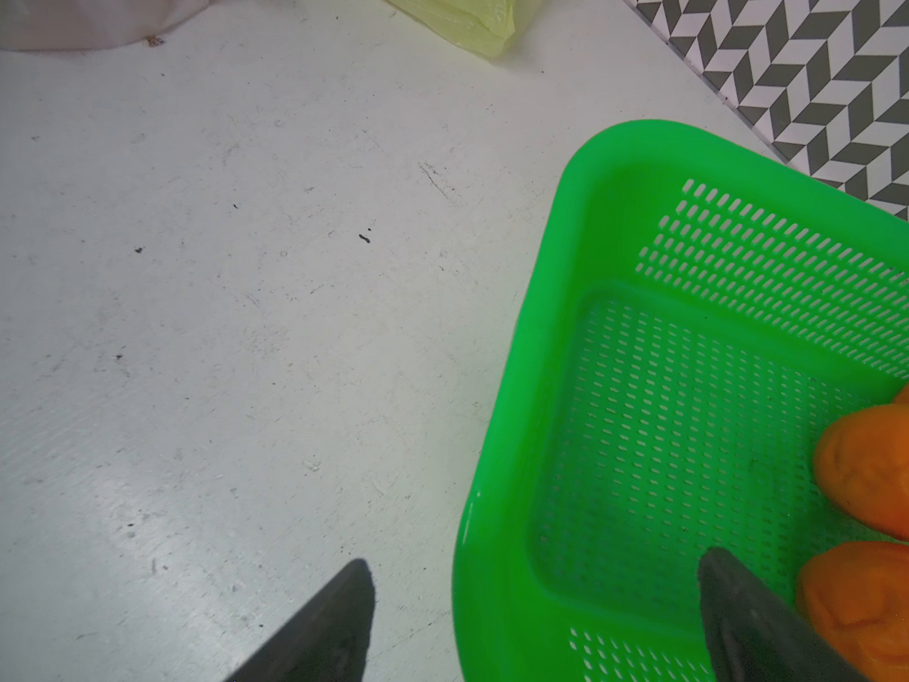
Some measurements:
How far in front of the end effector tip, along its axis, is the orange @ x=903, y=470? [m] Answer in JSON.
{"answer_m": 0.099}
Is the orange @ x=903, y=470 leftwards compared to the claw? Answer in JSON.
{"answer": false}
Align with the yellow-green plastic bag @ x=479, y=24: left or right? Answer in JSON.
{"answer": "left"}
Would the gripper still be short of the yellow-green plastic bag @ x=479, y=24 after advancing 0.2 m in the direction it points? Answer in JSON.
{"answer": true}
